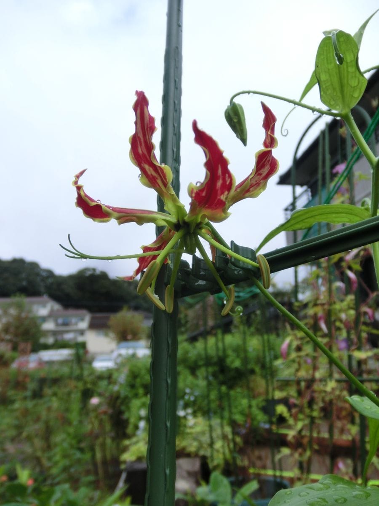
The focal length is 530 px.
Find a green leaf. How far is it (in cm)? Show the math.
Location: (318, 217)
Edge pixels: (255, 249), (366, 209)
Span in the image = √((366 − 255)² + (249 − 209)²) = 118 px
Physical span ≈ 5.4 cm
Depth = focal length × physical span ÷ span in the image = 530 × 5.4 ÷ 118 = 24.3 cm
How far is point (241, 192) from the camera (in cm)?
23.3
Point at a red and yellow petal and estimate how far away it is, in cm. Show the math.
Location: (148, 157)
Edge pixels: (135, 92), (174, 214)
Span in the image = √((174 − 135)² + (214 − 92)²) = 128 px
Physical span ≈ 5.4 cm
Depth = focal length × physical span ÷ span in the image = 530 × 5.4 ÷ 128 = 22.4 cm
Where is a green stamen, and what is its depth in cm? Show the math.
Location: (211, 266)
Edge pixels: (196, 235), (228, 298)
Span in the image = √((228 − 196)² + (298 − 235)²) = 71 px
Physical span ≈ 3.0 cm
Depth = focal length × physical span ÷ span in the image = 530 × 3.0 ÷ 71 = 22.4 cm
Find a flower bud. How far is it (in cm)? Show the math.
Location: (237, 121)
Edge pixels: (231, 103), (245, 145)
Span in the image = √((245 − 231)² + (145 − 103)²) = 44 px
Physical span ≈ 2.3 cm
Depth = focal length × physical span ÷ span in the image = 530 × 2.3 ÷ 44 = 27.7 cm
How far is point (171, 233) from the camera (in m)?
0.241
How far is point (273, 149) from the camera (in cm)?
23.3
